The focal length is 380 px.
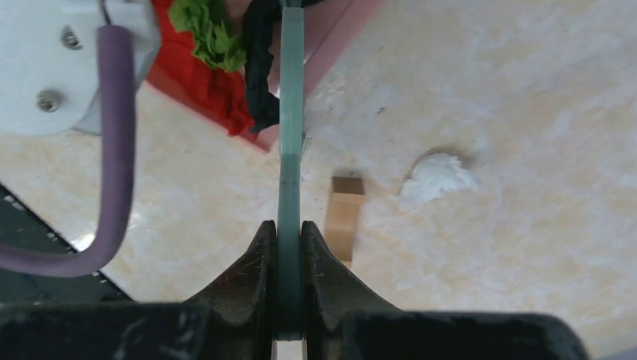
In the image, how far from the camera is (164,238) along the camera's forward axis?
0.343 m

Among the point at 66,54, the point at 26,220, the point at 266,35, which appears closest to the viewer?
the point at 66,54

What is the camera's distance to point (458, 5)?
9.82 inches

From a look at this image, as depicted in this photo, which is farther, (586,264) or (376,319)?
(586,264)

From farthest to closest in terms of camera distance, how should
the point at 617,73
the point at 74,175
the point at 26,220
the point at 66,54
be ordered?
the point at 26,220, the point at 74,175, the point at 617,73, the point at 66,54

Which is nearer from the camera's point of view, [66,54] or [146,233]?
[66,54]

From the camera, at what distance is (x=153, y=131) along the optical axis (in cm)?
29.1

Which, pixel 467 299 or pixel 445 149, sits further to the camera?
pixel 467 299

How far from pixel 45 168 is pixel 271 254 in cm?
28.7

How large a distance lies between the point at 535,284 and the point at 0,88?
0.419 metres

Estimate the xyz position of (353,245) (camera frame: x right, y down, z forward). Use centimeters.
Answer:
(3.1, 5.9, 34.7)

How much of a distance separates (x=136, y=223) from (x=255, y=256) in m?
0.266

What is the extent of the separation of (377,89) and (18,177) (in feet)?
0.999

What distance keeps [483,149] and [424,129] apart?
0.051 metres

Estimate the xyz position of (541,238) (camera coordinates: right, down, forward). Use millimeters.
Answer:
(196, 51, 345)

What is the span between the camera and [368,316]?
0.043 meters

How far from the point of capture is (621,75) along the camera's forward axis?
0.273 m

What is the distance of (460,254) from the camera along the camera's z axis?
354 millimetres

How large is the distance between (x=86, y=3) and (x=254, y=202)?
0.831 ft

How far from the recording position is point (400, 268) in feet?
1.184

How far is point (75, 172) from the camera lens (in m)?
0.309

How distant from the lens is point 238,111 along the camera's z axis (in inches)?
10.77

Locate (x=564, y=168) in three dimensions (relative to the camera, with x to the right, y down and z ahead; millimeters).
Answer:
(195, -10, 310)
